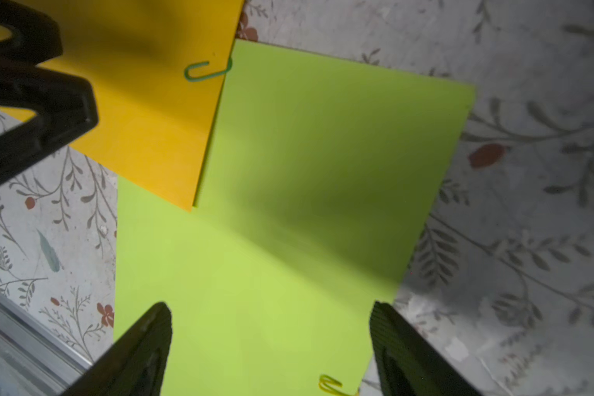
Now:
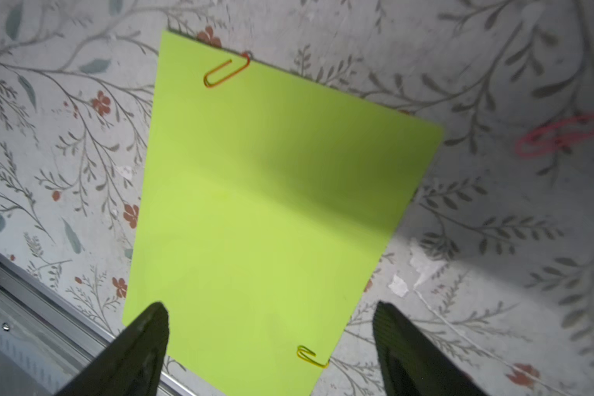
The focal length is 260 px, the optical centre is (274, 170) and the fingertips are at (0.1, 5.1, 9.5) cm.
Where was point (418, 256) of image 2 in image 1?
[487, 319]
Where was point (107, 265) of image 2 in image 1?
[91, 289]
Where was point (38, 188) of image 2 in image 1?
[8, 192]
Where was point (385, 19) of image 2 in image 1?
[488, 25]
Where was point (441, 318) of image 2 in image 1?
[506, 390]
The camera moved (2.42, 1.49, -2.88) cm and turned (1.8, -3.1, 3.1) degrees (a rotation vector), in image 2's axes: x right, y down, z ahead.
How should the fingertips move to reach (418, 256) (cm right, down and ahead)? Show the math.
In image 1: (487, 319)
Lens distortion: small
Without the rotation = (487, 319) rotated by (-1.8, 3.1, -3.1) degrees = (525, 325)
Shift in x = 525 - 418 = 107 px
Pixels from centre = 525 - 274 = 251 px
Depth = (focal length · move right - pixels from centre · move ahead) / shift = (260 · 2.42 - 251 · (-2.88)) / 107 = (629.2 - (-722.88)) / 107 = 1352.08 / 107 = 12.6 cm
Right of the camera ≈ 7.0 cm
Down from the camera ≈ 3.9 cm
Offset = (right, down, depth) - fingertips = (7.0, 3.9, 12.6) - (0.1, 5.1, 9.5) = (6.9, -1.2, 3.1) cm
Would the fingertips close on that exact spot? no
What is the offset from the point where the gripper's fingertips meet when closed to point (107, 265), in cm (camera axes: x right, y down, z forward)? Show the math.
In image 1: (91, 289)
Lens distortion: small
Without the rotation = (91, 289) rotated by (-1.8, 3.1, -3.1) degrees = (115, 304)
Shift in y = 304 - 265 = 39 px
Pixels from centre = 304 - 170 = 134 px
Depth = (focal length · move down - pixels from centre · move ahead) / shift = (260 · 1.49 - 134 · (-2.88)) / 39 = (387.4 - (-385.92)) / 39 = 773.32 / 39 = 19.8 cm
Right of the camera ≈ -12.7 cm
Down from the camera ≈ 6.8 cm
Offset = (right, down, depth) - fingertips = (-12.7, 6.8, 19.8) - (0.1, 5.1, 9.5) = (-12.8, 1.7, 10.3) cm
Would the fingertips close on that exact spot? no
